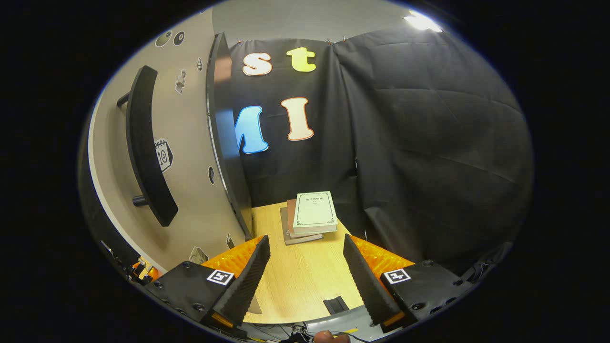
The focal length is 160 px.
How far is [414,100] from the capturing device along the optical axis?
19.42 inches

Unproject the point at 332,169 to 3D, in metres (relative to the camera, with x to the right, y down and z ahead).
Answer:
(0.170, -0.042, 0.969)

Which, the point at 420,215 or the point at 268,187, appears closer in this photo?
the point at 420,215

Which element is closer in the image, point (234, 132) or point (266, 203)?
point (234, 132)

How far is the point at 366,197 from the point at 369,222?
0.20 metres

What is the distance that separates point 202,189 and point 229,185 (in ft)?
0.45

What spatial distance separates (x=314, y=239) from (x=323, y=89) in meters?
0.98

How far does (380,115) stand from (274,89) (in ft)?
2.05

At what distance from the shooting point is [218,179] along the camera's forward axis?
0.35 meters

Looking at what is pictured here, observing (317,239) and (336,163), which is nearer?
(317,239)

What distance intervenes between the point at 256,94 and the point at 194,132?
2.187 feet

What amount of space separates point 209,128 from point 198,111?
0.08m

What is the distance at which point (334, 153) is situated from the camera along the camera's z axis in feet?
3.08

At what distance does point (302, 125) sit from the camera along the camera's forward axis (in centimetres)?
88.2

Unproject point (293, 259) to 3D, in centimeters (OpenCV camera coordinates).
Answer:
(-5.0, 38.1, 51.7)

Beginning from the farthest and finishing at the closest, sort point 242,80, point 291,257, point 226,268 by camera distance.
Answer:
point 242,80 > point 291,257 > point 226,268

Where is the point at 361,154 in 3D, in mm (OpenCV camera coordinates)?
(320, -135, 831)

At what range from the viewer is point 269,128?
81.9 centimetres

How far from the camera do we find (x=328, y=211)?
0.61 metres

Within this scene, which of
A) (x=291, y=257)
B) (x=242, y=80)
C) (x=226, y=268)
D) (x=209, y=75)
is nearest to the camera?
(x=226, y=268)

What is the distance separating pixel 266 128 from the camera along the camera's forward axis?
812mm

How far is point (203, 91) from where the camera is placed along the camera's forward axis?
24.9cm

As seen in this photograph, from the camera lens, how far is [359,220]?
3.246ft
